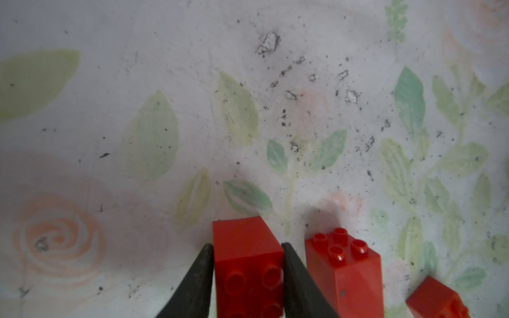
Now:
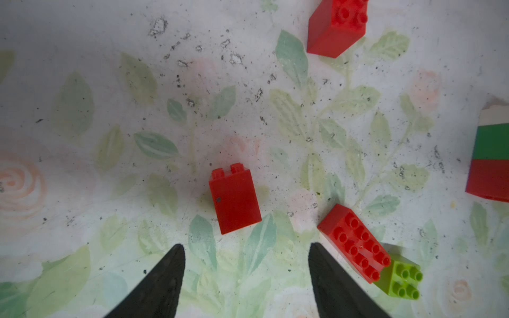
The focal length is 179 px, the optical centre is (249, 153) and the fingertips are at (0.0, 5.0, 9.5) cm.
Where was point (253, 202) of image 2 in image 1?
[379, 297]
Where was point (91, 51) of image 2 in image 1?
[181, 65]
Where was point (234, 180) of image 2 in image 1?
[362, 269]
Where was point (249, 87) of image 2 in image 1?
[361, 133]
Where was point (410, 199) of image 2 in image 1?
[495, 272]
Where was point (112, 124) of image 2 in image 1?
[198, 168]
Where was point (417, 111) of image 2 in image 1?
out of view
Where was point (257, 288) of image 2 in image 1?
out of view
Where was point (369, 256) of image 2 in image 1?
out of view
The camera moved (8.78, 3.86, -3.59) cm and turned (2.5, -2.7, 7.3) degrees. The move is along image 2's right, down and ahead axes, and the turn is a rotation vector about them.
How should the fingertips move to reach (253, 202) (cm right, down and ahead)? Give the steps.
Match in image 1: (379, 297)
Lens distortion: small
Corrected for the turn = (379, 297) rotated by (-2.5, 2.7, -7.3) degrees = (417, 297)
Disparity in x = 417 - 253 = 164 px
Pixels from centre = 417 - 249 = 168 px
Depth = (focal length * move right - pixels from centre * move ahead) / disparity = (179 * 8.78 - 168 * (-3.59)) / 164 = (1571.62 - (-603.12)) / 164 = 2174.74 / 164 = 13.3 cm
Right of the camera: about 0.3 cm
Down from the camera: about 3.3 cm
From the fingertips = (right, down, depth) - fingertips = (0.3, 3.3, 13.3) - (0.0, 5.0, 9.5) = (0.3, -1.7, 3.8) cm
Between the fingers? no
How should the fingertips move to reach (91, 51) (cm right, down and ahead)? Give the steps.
Match in image 1: (181, 65)
Lens distortion: small
Corrected for the turn = (181, 65) rotated by (-2.5, 2.7, -7.3) degrees = (182, 84)
Disparity in x = 182 - 91 = 91 px
Pixels from centre = 182 - 249 = -67 px
Depth = (focal length * move right - pixels from centre * move ahead) / disparity = (179 * 8.78 - (-67) * (-3.59)) / 91 = (1571.62 - 240.53) / 91 = 1331.09 / 91 = 14.6 cm
Right of the camera: about -12.9 cm
Down from the camera: about -7.8 cm
From the fingertips = (right, down, depth) - fingertips = (-12.9, -7.8, 14.6) - (0.0, 5.0, 9.5) = (-12.9, -12.8, 5.1) cm
Between the fingers? no
